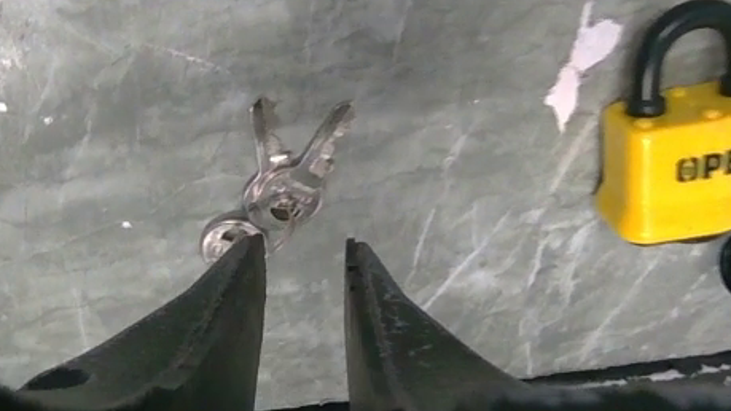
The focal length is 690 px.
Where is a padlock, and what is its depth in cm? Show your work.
Location: (693, 139)
Endpoints: (690, 0), (694, 239)
Size in pixels = √((694 - 690)² + (239 - 0)²) = 239 px
Physical size ≈ 6.5 cm
Distance from the camera = focal length · physical size / size in pixels = 690 · 6.5 / 239 = 18.8 cm
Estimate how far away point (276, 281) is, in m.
0.21
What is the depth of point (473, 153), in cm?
19.8
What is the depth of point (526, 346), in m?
0.24
